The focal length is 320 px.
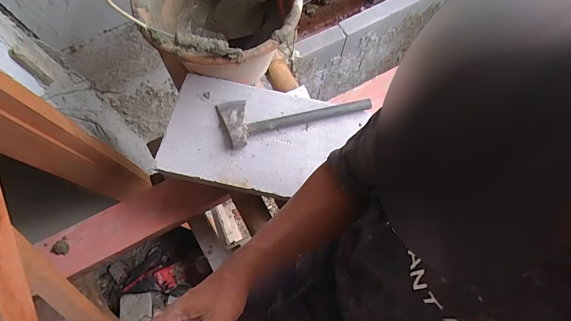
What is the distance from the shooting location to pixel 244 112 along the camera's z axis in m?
0.59

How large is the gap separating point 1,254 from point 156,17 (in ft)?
1.44

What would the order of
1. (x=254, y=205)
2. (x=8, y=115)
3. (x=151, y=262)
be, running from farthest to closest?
1. (x=151, y=262)
2. (x=254, y=205)
3. (x=8, y=115)

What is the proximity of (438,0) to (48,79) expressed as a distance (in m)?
1.62

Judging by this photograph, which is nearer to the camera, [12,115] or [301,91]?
[12,115]

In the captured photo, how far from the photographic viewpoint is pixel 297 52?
1297 millimetres

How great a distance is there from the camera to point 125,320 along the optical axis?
2003mm

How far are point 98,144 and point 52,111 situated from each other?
148 mm

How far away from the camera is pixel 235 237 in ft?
4.77

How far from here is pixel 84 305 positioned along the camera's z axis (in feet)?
1.31

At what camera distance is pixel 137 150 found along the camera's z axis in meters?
1.09

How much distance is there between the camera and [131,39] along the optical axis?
2.766ft

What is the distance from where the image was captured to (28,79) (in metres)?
0.60

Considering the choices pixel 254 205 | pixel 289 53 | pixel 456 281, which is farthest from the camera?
pixel 289 53

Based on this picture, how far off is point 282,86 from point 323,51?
2.504ft

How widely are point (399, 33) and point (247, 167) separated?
4.411 feet

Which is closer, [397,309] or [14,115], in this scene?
[397,309]

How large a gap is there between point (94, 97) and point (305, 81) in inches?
35.66

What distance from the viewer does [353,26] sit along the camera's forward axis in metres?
1.38

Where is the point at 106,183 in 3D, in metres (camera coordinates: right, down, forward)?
(-0.416, 0.054, 0.736)

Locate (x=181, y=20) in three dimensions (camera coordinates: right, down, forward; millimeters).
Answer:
(-222, -297, 668)

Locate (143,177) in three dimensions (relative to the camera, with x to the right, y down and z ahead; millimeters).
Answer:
(-408, 49, 910)

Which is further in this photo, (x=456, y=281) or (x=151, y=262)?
(x=151, y=262)
